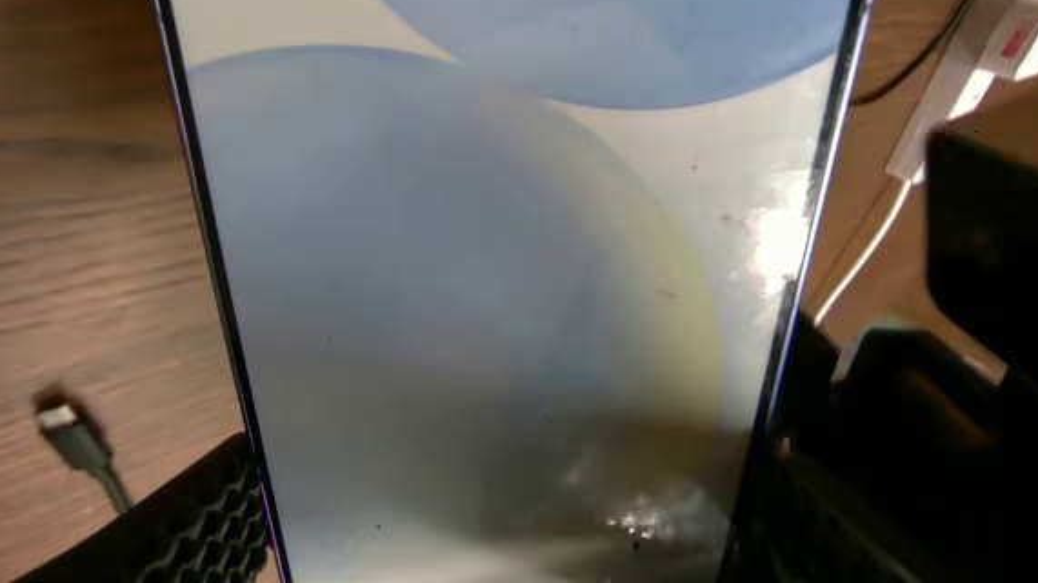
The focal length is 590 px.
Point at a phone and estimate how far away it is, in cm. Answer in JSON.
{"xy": [513, 113], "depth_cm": 6.5}
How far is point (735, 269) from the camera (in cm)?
7.2
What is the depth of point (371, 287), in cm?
7.3
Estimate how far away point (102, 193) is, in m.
0.145
